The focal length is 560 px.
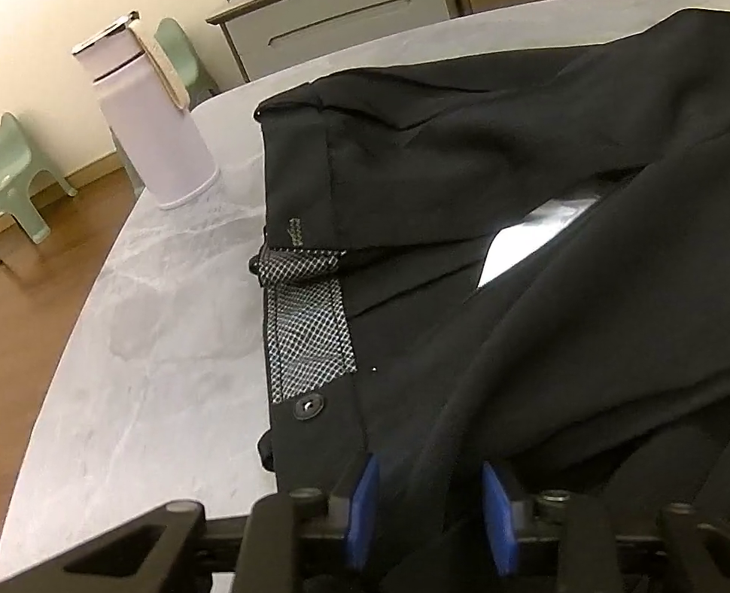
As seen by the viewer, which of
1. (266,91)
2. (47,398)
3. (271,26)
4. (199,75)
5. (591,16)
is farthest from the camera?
(199,75)

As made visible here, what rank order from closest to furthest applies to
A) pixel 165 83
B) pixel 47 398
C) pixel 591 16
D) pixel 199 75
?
pixel 47 398 < pixel 165 83 < pixel 591 16 < pixel 199 75

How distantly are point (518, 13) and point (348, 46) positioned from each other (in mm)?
964

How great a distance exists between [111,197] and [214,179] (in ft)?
5.321

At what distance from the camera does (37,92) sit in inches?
69.14

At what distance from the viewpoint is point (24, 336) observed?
141.6 centimetres

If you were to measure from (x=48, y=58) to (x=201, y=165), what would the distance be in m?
1.776

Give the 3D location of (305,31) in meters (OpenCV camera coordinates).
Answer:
(-0.175, -0.719, 1.397)

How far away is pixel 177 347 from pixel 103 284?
133 millimetres

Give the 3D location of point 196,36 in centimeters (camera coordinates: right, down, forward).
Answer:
(-57.5, -87.0, 167.3)

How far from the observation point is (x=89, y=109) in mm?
1824

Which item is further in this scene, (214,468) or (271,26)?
(271,26)

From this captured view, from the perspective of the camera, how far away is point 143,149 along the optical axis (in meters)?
0.416

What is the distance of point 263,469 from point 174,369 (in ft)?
0.328

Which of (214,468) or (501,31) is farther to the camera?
(501,31)

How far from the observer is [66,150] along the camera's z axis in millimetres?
1926

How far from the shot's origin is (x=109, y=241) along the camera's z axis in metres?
1.586

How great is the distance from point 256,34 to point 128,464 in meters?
1.403

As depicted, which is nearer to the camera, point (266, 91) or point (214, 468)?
point (214, 468)

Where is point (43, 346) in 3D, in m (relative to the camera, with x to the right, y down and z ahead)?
(-0.872, 0.115, 1.330)

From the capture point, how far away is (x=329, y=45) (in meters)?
1.421

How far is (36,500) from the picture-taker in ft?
0.883

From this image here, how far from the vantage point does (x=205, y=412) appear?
0.269 m
